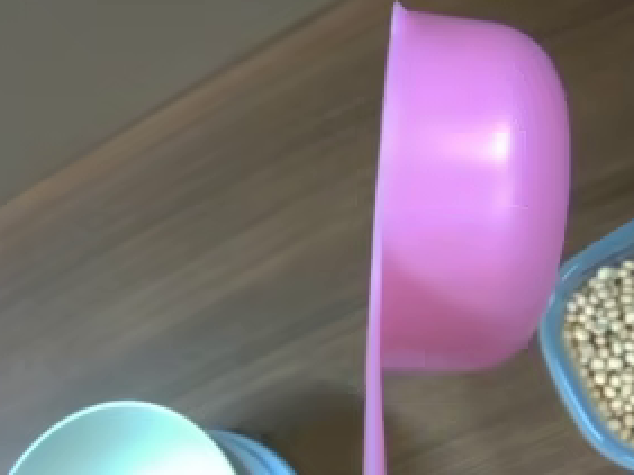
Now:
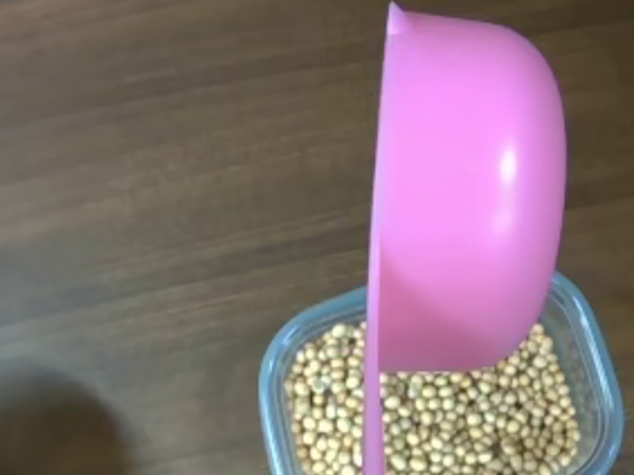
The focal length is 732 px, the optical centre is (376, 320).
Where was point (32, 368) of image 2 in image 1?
[307, 382]
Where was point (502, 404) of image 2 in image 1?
out of view
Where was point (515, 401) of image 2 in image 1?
out of view
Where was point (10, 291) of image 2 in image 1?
[272, 320]
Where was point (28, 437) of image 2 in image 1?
[317, 444]
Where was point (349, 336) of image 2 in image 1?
[614, 277]
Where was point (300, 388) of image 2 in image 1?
[579, 334]
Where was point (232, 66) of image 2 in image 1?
hidden
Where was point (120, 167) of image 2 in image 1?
[343, 190]
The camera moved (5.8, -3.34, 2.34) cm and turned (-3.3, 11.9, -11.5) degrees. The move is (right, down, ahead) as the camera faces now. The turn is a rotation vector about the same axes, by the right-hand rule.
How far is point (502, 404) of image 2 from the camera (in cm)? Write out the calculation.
Match in image 1: out of view, so can't triangulate
Depth by eye: about 35.9 cm
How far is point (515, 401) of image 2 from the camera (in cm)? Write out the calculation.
Match in image 1: out of view, so can't triangulate
Depth by eye: about 36.0 cm
